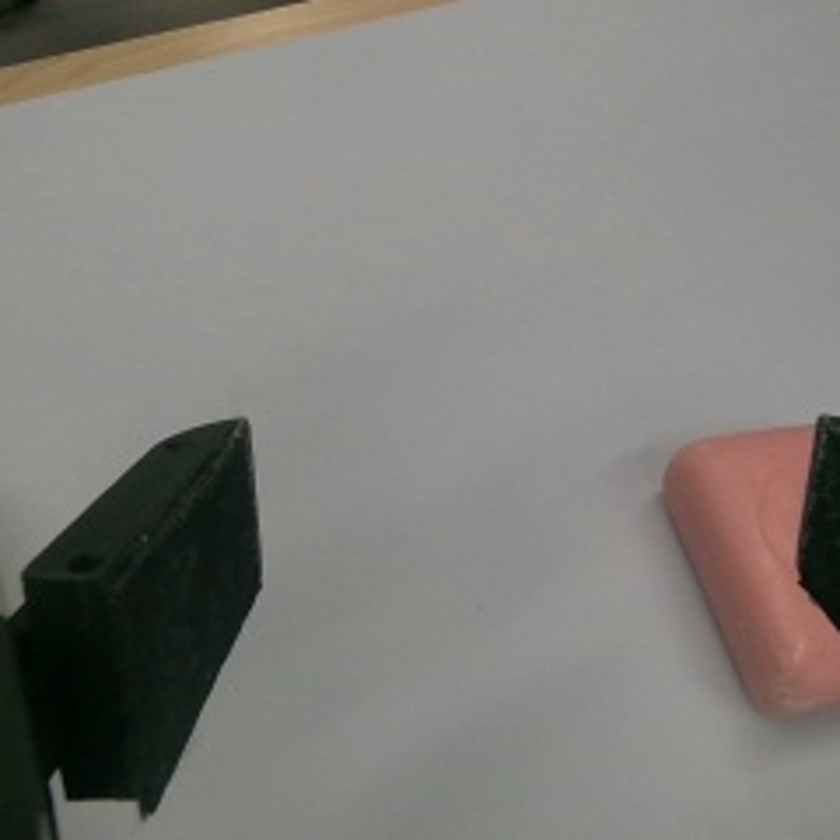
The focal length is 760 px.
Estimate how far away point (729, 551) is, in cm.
20.3
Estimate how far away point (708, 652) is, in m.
0.21
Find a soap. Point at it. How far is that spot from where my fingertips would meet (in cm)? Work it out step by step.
Where the fingertips would meet: at (516, 470), depth ~ 11.4 cm
Soap: at (740, 561), depth ~ 20.0 cm
Ahead = object depth - fingertip depth = 20.0 - 11.4 = 8.6 cm
Right of the fingertips ~ 6.6 cm
Down from the fingertips ~ 3.0 cm
Straight-line distance = sqrt(ahead**2 + right**2 + down**2) = sqrt(8.6**2 + 6.6**2 + 3.0**2) = 11.2 cm
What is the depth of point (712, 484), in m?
0.21
